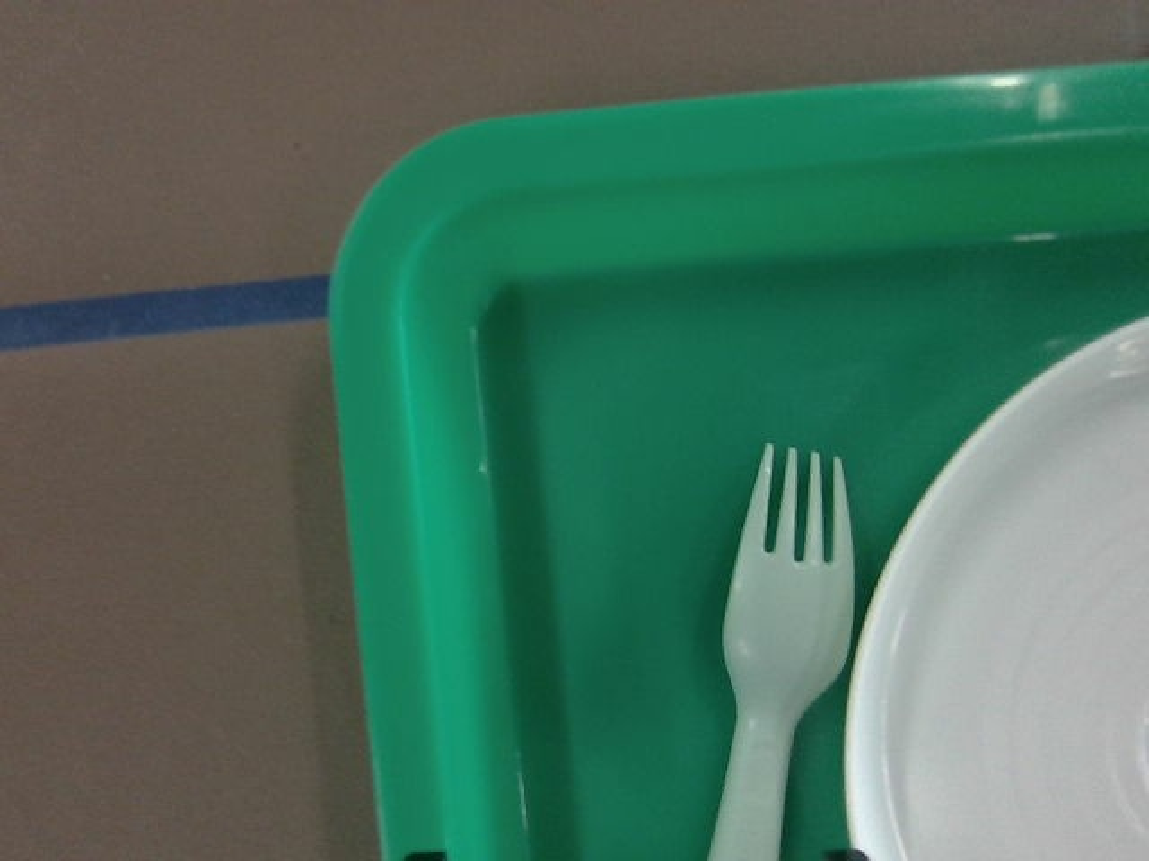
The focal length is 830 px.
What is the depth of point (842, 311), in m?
0.185
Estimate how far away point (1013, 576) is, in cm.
17.7
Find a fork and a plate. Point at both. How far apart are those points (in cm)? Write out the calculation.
Fork: pixel (787, 605), depth ~ 17.6 cm
Plate: pixel (999, 713), depth ~ 17.7 cm
Gap in the image plane ~ 5.1 cm
Depth gap = 17.7 - 17.6 = 0.1 cm
Total distance = sqrt(gap in the image plane**2 + depth gap**2) = sqrt(5.1**2 + 0.1**2) = 5.1 cm
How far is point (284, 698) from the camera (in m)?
0.189
